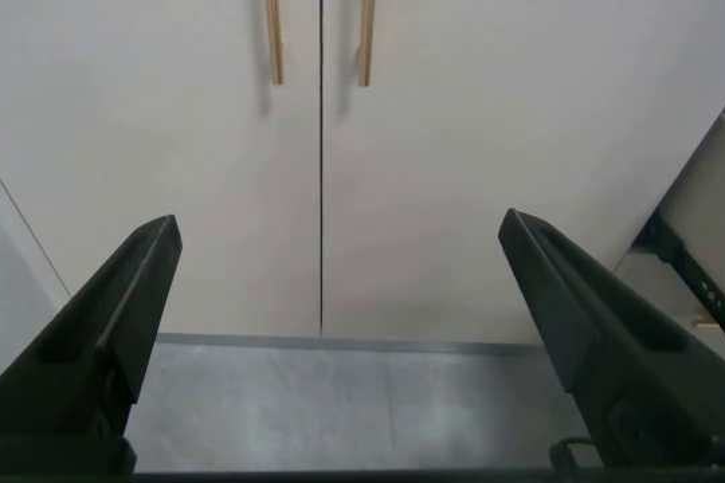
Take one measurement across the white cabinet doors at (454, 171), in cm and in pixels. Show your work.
Real span: about 39.9 cm
Edge pixels: (324, 171), (678, 171)
Span in the image = 678 - 324 = 354 px
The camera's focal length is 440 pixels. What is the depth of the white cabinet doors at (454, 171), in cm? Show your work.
Depth = focal length * real span / span in the image = 440 * 39.9 / 354 = 49.6 cm
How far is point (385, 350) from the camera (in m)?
0.818
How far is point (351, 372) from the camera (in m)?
0.787
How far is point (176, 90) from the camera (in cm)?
44.1
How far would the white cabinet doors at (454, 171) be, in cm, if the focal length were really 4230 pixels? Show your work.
Depth = focal length * real span / span in the image = 4230 * 39.9 / 354 = 476.8 cm
